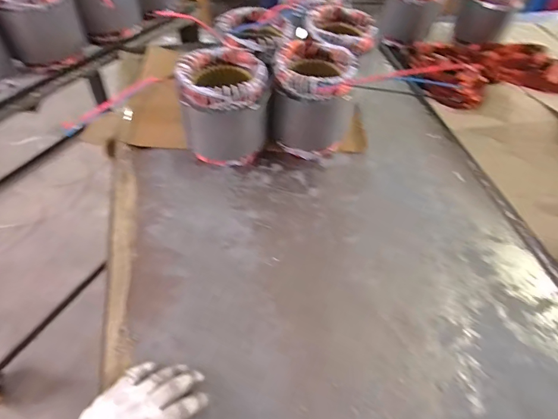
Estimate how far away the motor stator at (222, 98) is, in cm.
67.9
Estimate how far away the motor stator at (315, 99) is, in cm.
70.4
